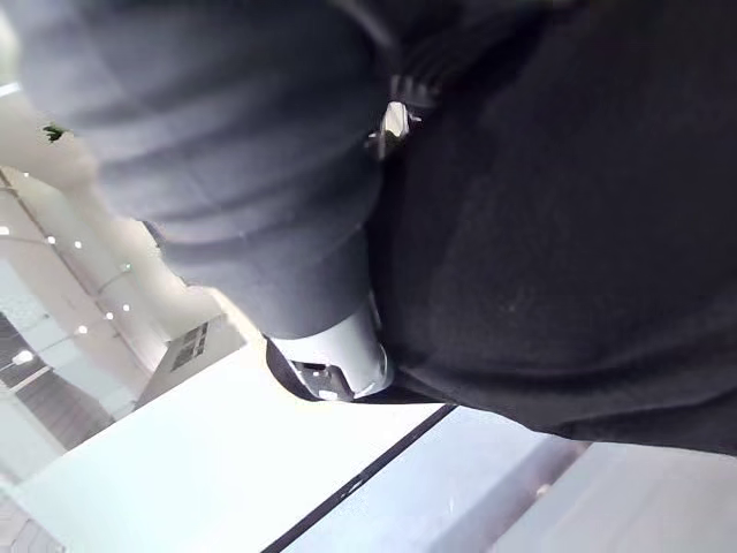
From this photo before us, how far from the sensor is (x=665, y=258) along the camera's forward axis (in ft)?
0.215

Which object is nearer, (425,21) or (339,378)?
(425,21)

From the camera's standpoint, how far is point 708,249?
0.062 m

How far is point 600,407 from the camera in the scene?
7.7 cm

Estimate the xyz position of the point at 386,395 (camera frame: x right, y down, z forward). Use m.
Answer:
(0.008, 0.031, 0.100)

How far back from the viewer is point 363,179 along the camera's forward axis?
6.1 centimetres

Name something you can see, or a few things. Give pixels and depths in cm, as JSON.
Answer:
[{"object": "black cloth", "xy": [554, 229], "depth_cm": 6.5}]

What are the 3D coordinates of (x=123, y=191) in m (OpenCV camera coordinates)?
(-0.034, -0.014, 0.050)

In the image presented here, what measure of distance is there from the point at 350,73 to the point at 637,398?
0.278ft

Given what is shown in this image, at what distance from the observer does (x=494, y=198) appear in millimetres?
64

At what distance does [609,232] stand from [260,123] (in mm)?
64

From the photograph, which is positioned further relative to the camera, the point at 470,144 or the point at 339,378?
the point at 339,378

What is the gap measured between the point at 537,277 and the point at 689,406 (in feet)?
0.152

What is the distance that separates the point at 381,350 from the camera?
0.277 feet

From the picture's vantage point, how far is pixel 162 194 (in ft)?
0.165

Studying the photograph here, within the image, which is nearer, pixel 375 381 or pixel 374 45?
pixel 374 45

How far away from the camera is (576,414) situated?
8.1cm

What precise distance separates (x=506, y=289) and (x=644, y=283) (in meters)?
0.026
